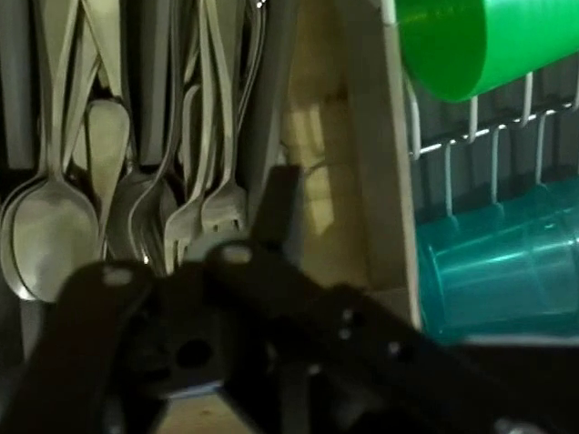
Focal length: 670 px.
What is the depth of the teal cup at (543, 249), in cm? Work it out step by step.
True size ≈ 8.0 cm
Edges: (531, 187), (558, 321)
Apparent size = √((558 − 531)² + (321 − 187)²) = 137 px
Depth = focal length × true size ÷ apparent size = 670 × 8.0 ÷ 137 = 39.1 cm
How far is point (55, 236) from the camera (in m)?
0.346
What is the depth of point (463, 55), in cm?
26.0
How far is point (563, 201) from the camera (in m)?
0.407
